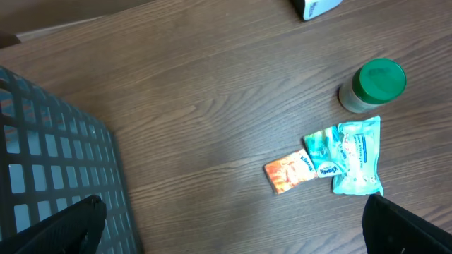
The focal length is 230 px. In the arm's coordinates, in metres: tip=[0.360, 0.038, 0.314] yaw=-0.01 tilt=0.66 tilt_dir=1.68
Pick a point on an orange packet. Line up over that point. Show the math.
Orange packet: pixel (291, 170)
Where the gripper would land: (241, 181)
Error right in the image ≈ 0.083 m
Error up in the image ≈ 0.021 m
Image right, in the arm's axes = (cos(yaw), sin(yaw)) = (cos(-0.01), sin(-0.01)) = (1.000, -0.010)
Image up, in the arm's axes = (-sin(yaw), cos(yaw)) = (0.010, 1.000)
Move = error right × image right + error up × image up = 0.083 × (1.000, -0.010) + 0.021 × (0.010, 1.000) = (0.083, 0.020) m
Target = tip + move = (0.360, 0.038) + (0.083, 0.020) = (0.443, 0.058) m
Length of the move = √(0.083² + 0.020²) = 0.085 m
Lined up already (within 0.02 m)? 0.085 ≥ 0.02, so no
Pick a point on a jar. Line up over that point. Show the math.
Jar: pixel (376, 85)
Where the gripper would land: (241, 181)
Error right in the image ≈ 0.199 m
Error up in the image ≈ 0.142 m
Image right, in the arm's axes = (cos(yaw), sin(yaw)) = (cos(-0.01), sin(-0.01)) = (1.000, -0.010)
Image up, in the arm's axes = (-sin(yaw), cos(yaw)) = (0.010, 1.000)
Move = error right × image right + error up × image up = 0.199 × (1.000, -0.010) + 0.142 × (0.010, 1.000) = (0.200, 0.140) m
Target = tip + move = (0.360, 0.038) + (0.200, 0.140) = (0.560, 0.178) m
Length of the move = √(0.200² + 0.140²) = 0.244 m
Lined up already (within 0.02 m)? 0.244 ≥ 0.02, so no
